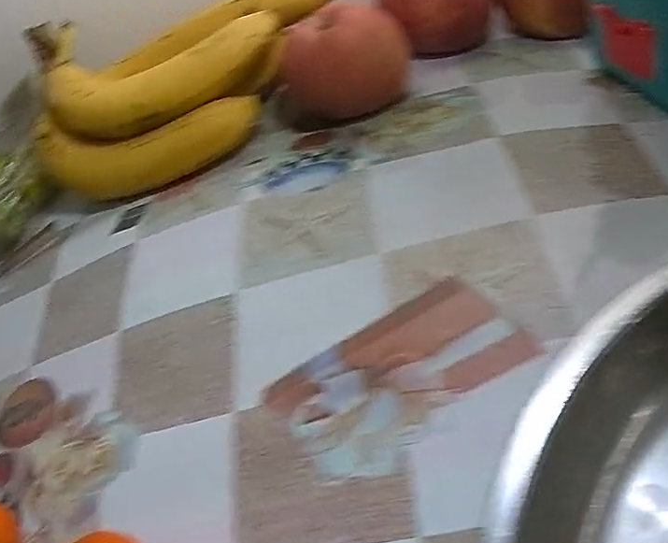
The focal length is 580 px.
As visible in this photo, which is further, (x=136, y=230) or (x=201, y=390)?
(x=136, y=230)

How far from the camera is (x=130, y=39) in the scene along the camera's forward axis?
41.6 cm

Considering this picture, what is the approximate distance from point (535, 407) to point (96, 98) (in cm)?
31.1

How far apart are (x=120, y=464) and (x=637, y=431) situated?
0.201 metres

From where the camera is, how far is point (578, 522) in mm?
141

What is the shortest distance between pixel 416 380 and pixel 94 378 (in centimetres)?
15.9

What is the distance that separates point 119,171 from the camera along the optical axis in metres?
0.339

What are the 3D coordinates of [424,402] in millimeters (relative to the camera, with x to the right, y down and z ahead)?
(32, 45, 193)

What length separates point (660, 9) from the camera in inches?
8.67

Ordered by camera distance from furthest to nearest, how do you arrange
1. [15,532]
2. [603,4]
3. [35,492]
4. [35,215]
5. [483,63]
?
[35,215] → [483,63] → [603,4] → [35,492] → [15,532]

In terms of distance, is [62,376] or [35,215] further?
[35,215]

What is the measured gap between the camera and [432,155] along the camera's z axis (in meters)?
0.280

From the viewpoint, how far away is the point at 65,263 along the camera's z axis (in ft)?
1.100

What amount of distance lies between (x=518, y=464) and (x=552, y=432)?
0.044 feet

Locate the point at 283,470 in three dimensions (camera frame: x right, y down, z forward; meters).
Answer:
(-0.019, 0.070, 0.194)

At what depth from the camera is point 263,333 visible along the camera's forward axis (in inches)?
9.40

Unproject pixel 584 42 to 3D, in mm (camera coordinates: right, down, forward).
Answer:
(152, -158, 326)

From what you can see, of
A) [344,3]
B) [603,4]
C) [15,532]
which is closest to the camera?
[15,532]

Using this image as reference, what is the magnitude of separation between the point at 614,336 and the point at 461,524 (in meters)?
0.075

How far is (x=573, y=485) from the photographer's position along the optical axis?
0.142 meters

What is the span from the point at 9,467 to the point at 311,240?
0.620ft

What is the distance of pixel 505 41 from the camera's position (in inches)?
13.72

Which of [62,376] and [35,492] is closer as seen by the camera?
[35,492]
